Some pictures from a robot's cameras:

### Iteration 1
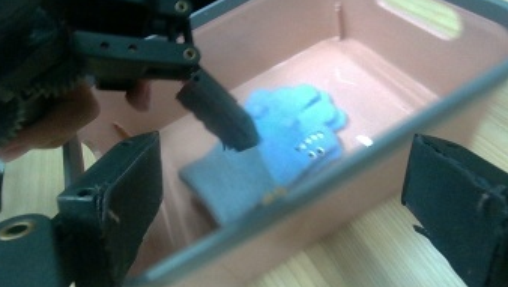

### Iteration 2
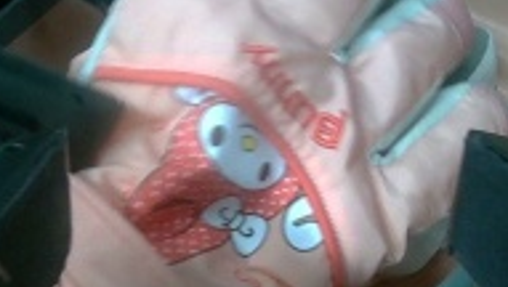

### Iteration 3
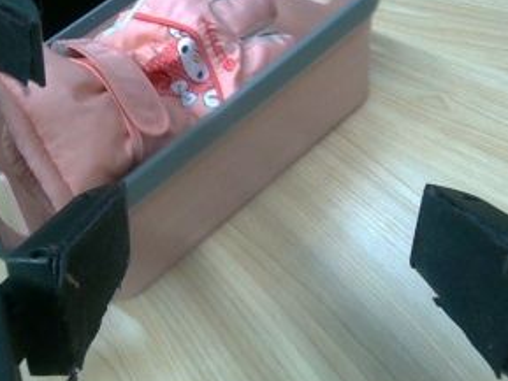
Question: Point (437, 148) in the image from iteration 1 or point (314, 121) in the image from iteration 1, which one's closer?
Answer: Point (437, 148) in the image from iteration 1.

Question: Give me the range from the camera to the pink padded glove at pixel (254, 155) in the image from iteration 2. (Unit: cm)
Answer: ~13.6 centimeters.

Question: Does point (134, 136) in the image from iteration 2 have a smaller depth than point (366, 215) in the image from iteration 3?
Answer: Yes.

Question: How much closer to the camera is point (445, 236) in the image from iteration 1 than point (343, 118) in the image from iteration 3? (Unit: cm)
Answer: 19.5 centimeters.

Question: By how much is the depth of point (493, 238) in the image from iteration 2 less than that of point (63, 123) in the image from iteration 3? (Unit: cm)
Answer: 9.5 centimeters.

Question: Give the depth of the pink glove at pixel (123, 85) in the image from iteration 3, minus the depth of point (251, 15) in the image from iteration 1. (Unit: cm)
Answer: -9.6 centimeters.

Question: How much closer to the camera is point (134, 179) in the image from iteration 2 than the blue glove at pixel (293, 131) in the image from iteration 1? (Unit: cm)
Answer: 12.1 centimeters.

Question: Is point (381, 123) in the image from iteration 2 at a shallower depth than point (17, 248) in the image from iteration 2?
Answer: No.

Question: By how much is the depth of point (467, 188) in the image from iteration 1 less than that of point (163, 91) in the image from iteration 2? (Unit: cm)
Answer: 6.3 centimeters.

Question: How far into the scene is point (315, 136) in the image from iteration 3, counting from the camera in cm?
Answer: ~26.3 centimeters.

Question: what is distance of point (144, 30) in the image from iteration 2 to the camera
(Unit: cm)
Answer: ~13.9 centimeters.

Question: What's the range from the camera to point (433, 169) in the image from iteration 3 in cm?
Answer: ~23.7 centimeters.

